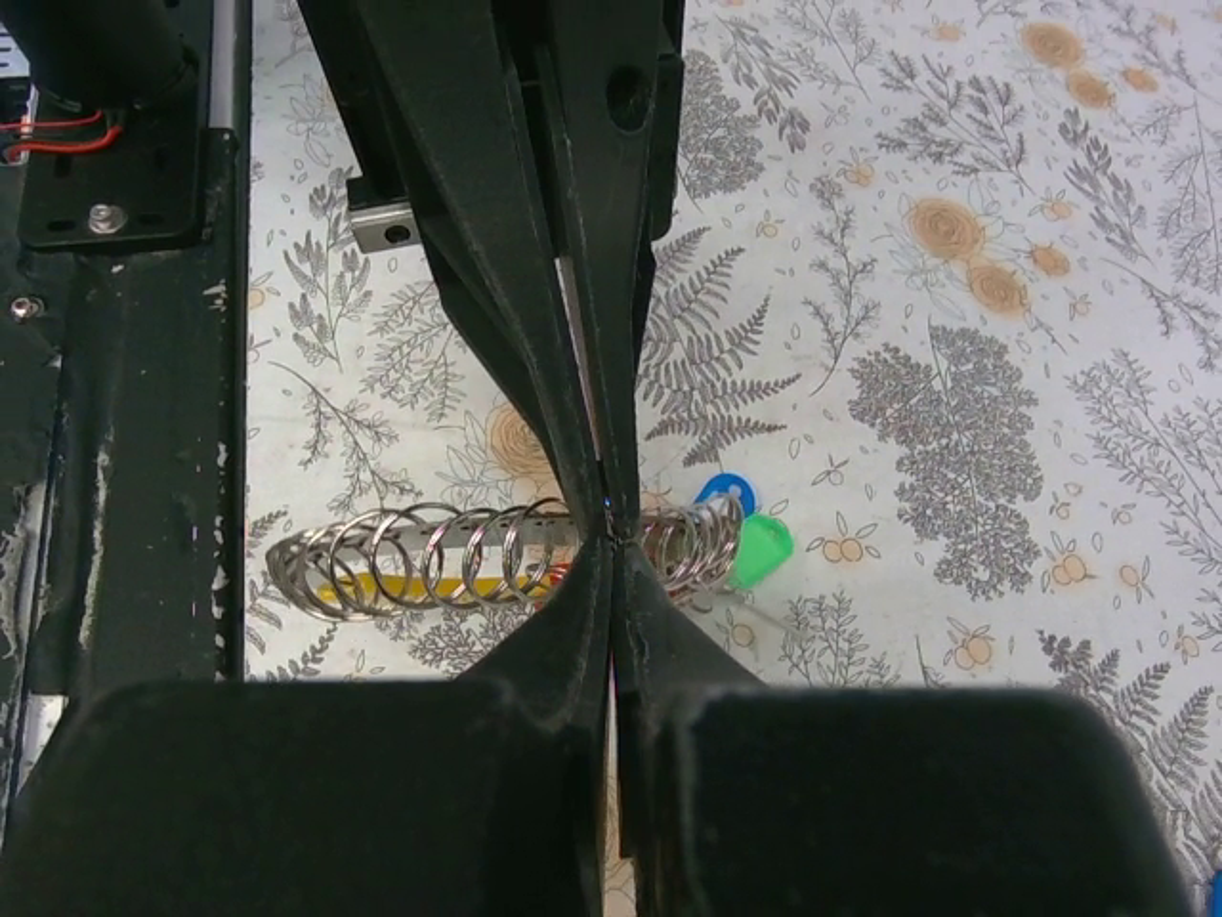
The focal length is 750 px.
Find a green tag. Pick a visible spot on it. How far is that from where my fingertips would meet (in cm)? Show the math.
Where the fingertips would meet: pixel (614, 560), depth ≈ 14.9 cm
Green tag: pixel (766, 545), depth ≈ 28.1 cm
Forward = object depth − fingertip depth = 28.1 − 14.9 = 13.2 cm
Right of the fingertips ≈ 5.7 cm
Down from the fingertips ≈ 1.1 cm
Distance = √(forward² + right² + down²) = √(13.2² + 5.7² + 1.1²) = 14.4 cm
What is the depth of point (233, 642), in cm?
26.0
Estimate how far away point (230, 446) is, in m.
0.290
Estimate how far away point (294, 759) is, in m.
0.032
